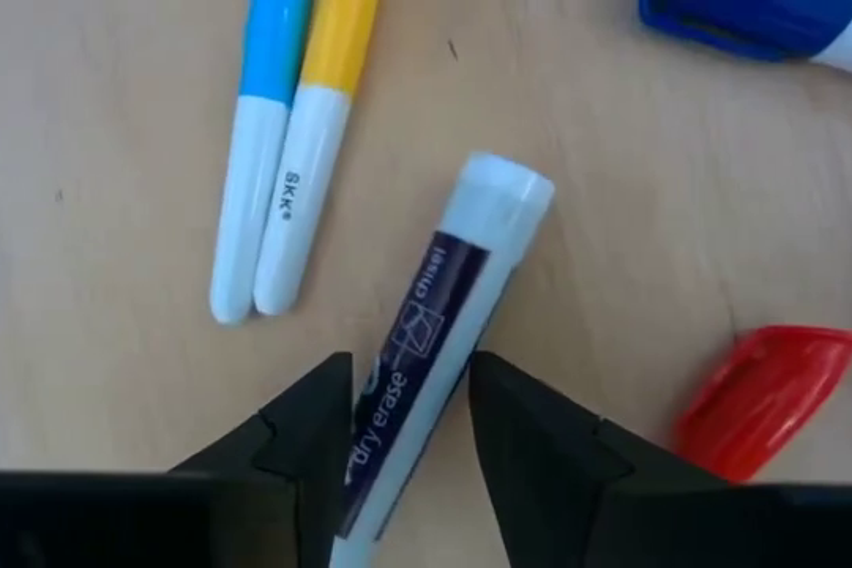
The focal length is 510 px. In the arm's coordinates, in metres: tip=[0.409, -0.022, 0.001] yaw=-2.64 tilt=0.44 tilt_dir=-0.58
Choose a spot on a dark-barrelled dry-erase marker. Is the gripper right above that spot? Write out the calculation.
Dark-barrelled dry-erase marker: pixel (433, 340)
Spot straight below the gripper: (413, 377)
Gap right in the image ~ 0.006 m
Gap up in the image ~ 0.009 m
Image right, in the arm's axes = (cos(yaw), sin(yaw)) = (cos(-2.64), sin(-2.64)) = (-0.877, -0.481)
Image up, in the arm's axes = (-sin(yaw), cos(yaw)) = (0.481, -0.877)
Move = gap right * image right + gap up * image up = 0.006 * (-0.877, -0.481) + 0.009 * (0.481, -0.877) = (-0.001, -0.011) m
Target = tip + move = (0.409, -0.022) + (-0.001, -0.011) = (0.408, -0.033) m
Distance to move = sqrt((-0.001)**2 + (-0.011)**2) = 0.011 m
Lined up (within 0.02 m)? 0.011 < 0.02, so yes
